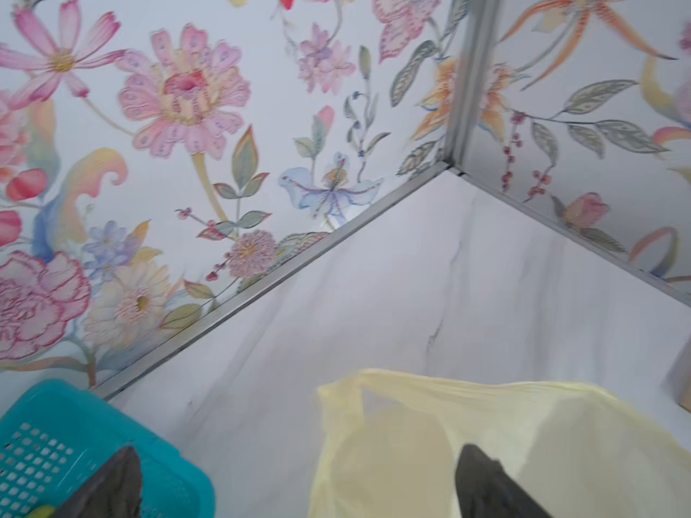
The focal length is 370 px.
proximity winner the point at (660, 16) vs the point at (99, 463): the point at (99, 463)
farther object (the point at (649, 396) | the point at (582, 230)): the point at (582, 230)
the point at (235, 38)/the point at (673, 218) farther from lens: the point at (673, 218)
depth at the point at (601, 3): 52.4 cm
straight-line distance the point at (673, 218) to the point at (649, 396): 25.8 cm
